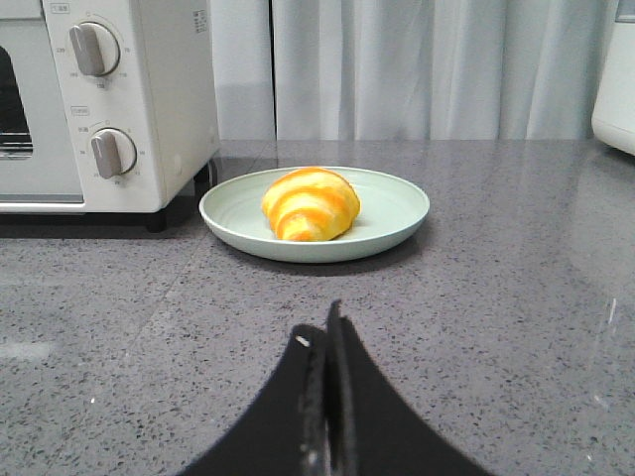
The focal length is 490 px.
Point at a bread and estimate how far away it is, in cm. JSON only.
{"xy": [310, 203], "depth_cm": 38.0}
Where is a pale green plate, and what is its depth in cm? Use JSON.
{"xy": [397, 203], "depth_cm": 45.9}
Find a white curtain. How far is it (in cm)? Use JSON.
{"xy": [418, 70], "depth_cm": 71.5}
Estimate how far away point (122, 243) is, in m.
0.410
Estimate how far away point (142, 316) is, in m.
0.309
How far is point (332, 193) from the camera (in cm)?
39.4
